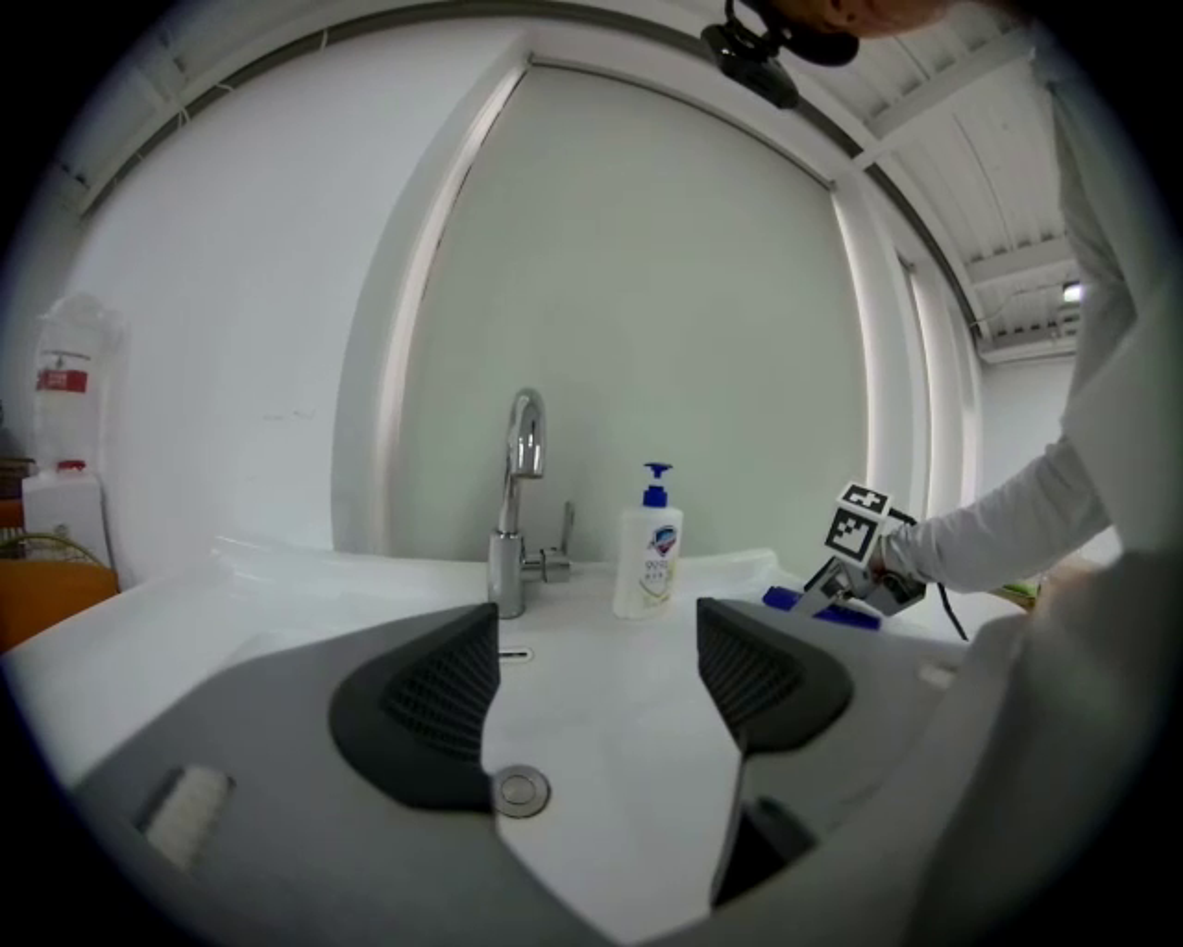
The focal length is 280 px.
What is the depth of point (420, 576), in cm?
31.1
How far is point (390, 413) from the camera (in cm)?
43.6
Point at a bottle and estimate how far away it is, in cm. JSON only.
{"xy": [651, 531], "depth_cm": 32.0}
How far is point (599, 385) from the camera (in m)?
0.539
